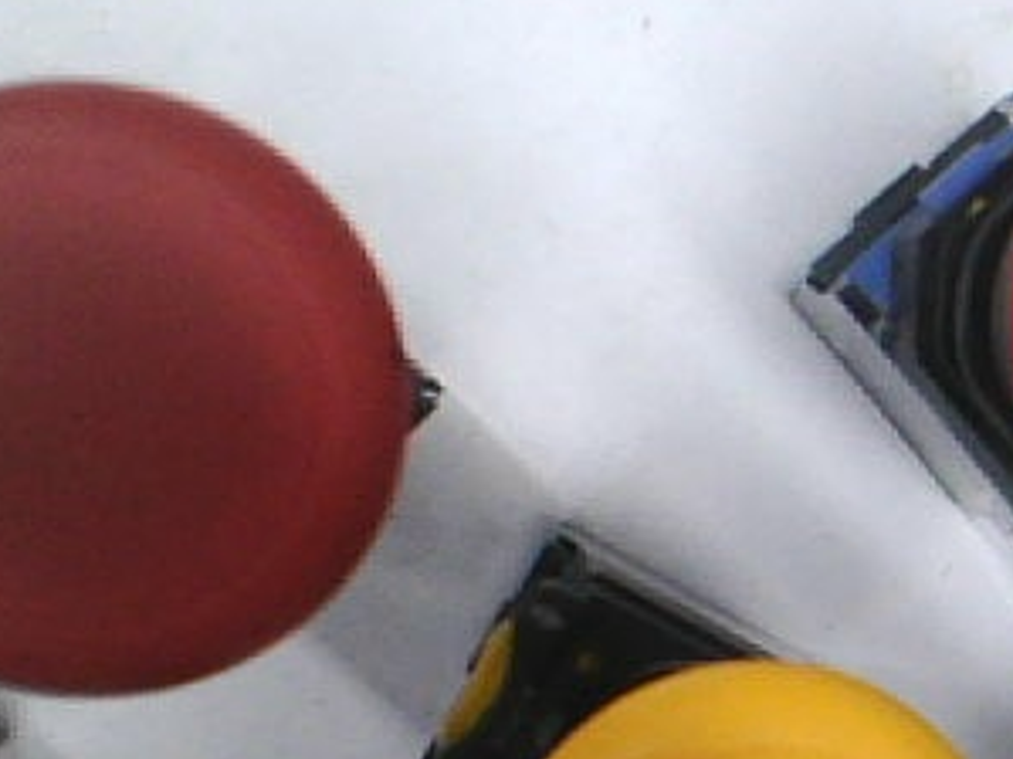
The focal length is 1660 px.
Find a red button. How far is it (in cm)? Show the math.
Position in the image: (83, 381)
Edge pixels: (86, 86), (86, 689)
Apparent size = 689 - 86 = 603 px
Actual size: about 3.7 cm
Distance from the camera = focal length * actual size / apparent size = 1660 * 3.7 / 603 = 10.2 cm
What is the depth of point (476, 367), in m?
0.180
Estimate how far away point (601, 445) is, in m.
0.184
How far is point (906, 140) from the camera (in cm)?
18.6
